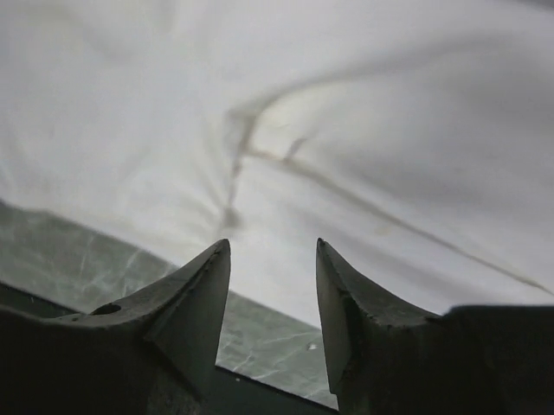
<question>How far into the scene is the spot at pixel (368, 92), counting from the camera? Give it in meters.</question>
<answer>Around 0.186 meters.</answer>
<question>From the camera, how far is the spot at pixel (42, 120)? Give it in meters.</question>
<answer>Around 0.232 meters.</answer>
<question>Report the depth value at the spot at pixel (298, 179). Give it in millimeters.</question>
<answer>Around 220 millimeters.</answer>
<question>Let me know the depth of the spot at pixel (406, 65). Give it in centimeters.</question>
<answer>Around 17.6 centimeters.</answer>
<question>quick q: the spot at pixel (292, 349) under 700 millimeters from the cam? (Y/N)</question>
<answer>Y.</answer>
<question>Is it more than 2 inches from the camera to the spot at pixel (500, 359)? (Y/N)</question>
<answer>N.</answer>
